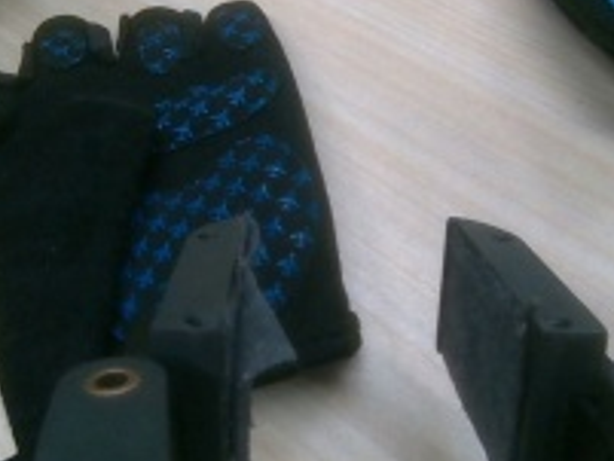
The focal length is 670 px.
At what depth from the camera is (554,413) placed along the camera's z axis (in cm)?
7.1

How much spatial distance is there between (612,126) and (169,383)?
0.426ft

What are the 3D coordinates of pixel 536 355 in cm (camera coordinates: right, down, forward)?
(2.4, 1.3, 6.9)

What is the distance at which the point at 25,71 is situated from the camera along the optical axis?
174 millimetres

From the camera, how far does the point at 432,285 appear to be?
0.468 feet

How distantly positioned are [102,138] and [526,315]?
111mm

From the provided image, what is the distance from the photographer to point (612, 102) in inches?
6.36

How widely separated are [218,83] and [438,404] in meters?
0.09

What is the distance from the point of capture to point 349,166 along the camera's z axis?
0.16m

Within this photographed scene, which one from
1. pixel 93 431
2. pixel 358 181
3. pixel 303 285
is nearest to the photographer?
pixel 93 431

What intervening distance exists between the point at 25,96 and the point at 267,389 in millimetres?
96

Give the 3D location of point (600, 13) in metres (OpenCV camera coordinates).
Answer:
(0.065, -0.049, 0.150)

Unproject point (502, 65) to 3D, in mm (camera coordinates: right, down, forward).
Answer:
(50, -42, 171)

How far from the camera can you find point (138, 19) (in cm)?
18.2

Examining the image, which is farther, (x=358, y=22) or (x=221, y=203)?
(x=358, y=22)

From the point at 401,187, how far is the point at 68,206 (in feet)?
0.25

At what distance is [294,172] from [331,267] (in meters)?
0.02

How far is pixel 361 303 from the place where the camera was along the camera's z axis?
142 millimetres

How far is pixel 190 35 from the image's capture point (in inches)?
6.92

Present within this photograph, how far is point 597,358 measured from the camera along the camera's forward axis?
6.9 cm

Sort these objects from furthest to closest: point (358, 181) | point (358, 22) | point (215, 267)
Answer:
point (358, 22)
point (358, 181)
point (215, 267)

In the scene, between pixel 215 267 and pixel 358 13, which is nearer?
pixel 215 267
